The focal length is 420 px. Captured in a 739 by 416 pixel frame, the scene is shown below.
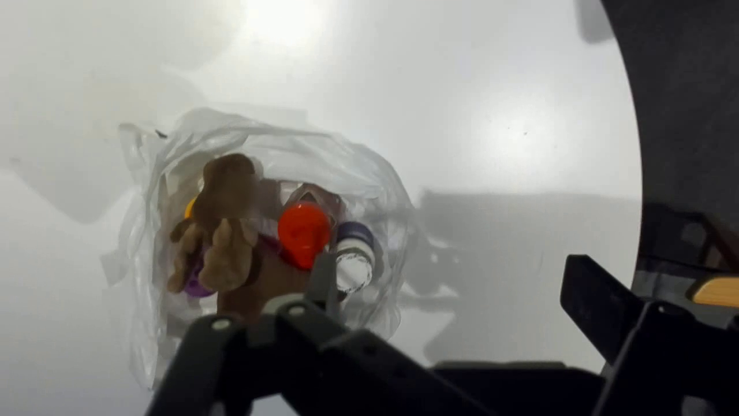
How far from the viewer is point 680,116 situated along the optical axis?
118.6cm

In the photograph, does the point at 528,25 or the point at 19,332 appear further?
the point at 19,332

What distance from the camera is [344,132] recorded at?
435 mm

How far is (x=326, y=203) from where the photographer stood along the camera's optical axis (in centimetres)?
41.6

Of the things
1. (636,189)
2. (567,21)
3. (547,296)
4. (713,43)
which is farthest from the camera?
(713,43)

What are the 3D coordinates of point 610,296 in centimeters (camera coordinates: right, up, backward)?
(7.2, -2.6, -12.8)

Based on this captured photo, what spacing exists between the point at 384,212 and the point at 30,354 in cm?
45.6

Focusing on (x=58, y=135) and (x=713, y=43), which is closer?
(x=58, y=135)

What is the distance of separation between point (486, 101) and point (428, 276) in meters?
0.20

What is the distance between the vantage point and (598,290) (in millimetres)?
135

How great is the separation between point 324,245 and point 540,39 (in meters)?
0.29

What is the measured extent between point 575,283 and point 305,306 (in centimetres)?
9.7

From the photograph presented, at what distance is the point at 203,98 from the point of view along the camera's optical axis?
424 millimetres

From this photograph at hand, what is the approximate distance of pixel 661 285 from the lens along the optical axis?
87.2cm

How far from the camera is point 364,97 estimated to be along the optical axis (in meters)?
0.43

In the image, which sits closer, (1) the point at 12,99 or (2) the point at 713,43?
(1) the point at 12,99

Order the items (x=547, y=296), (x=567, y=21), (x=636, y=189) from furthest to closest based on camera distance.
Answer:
(x=547, y=296) > (x=636, y=189) > (x=567, y=21)

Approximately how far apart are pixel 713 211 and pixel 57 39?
5.179 ft

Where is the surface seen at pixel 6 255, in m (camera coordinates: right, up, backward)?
(-0.403, -0.050, -0.468)

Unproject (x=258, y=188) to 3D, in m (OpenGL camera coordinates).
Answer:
(-0.111, 0.022, -0.415)

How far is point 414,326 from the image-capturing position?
19.61 inches

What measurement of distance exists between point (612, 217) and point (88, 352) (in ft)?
2.05

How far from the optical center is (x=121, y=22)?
0.40 meters
